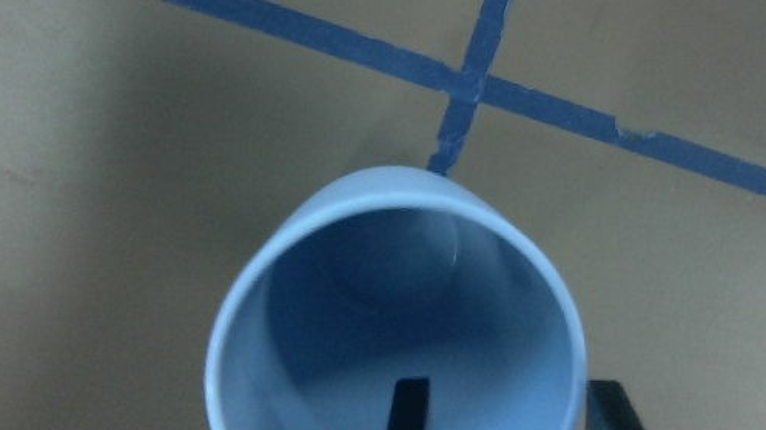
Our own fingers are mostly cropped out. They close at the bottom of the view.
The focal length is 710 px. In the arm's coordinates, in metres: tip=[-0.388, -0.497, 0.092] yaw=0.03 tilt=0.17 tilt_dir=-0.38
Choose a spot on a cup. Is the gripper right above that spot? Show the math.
Cup: at (393, 278)
Where the gripper would land: (455, 305)
Gap right in the picture ≈ -0.019 m
Gap up in the picture ≈ 0.005 m
Picture right, in the arm's axes = (cos(yaw), sin(yaw)) = (cos(0.03), sin(0.03)) = (1.000, 0.030)
Picture up, in the arm's axes = (-sin(yaw), cos(yaw)) = (-0.030, 1.000)
Move = gap right × picture right + gap up × picture up = -0.019 × (1.000, 0.030) + 0.005 × (-0.030, 1.000) = (-0.019, 0.004) m
Target = tip + move = (-0.388, -0.497) + (-0.019, 0.004) = (-0.407, -0.493) m
Distance to move = √((-0.019)² + 0.004²) = 0.019 m
Lined up (within 0.02 m)? 0.019 < 0.02, so yes
